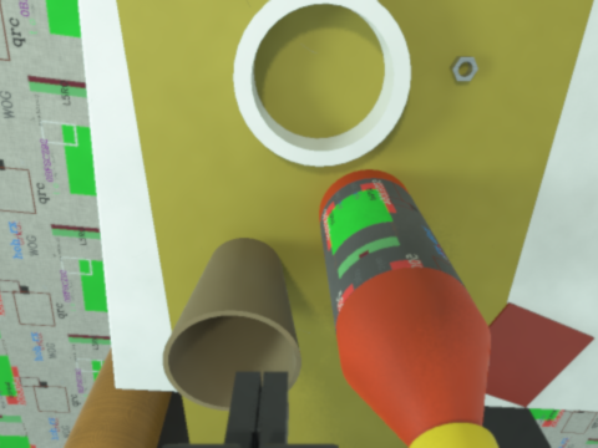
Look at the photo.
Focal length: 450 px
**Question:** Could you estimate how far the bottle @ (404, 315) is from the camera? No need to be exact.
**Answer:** Roughly 0.17 meters.

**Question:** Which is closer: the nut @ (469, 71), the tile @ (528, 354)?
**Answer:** The nut.

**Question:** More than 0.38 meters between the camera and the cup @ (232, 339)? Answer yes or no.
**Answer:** No.

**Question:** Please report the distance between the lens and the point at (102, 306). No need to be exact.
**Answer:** Roughly 1.23 meters.

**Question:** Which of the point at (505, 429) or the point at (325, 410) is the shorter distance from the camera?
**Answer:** The point at (325, 410).

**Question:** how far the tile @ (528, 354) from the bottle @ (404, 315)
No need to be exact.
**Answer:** Roughly 0.26 meters.

